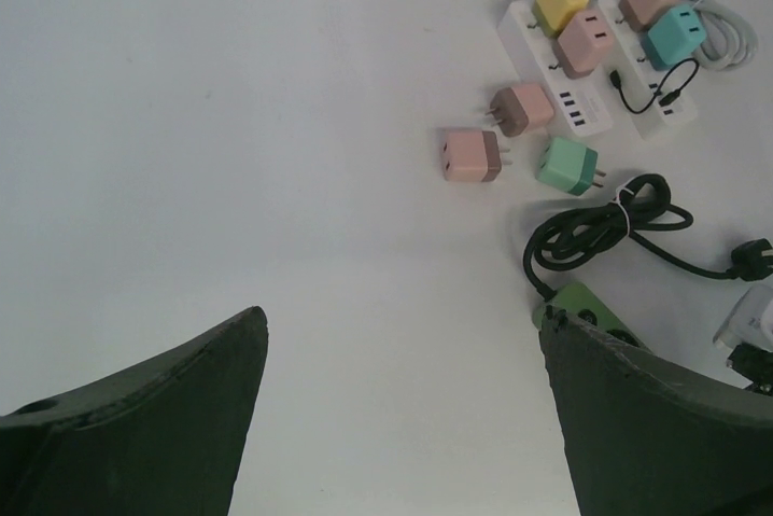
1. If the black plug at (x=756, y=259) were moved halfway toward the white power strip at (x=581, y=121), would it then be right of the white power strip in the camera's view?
yes
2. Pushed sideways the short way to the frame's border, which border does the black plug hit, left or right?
right
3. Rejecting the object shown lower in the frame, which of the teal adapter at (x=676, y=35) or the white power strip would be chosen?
the teal adapter
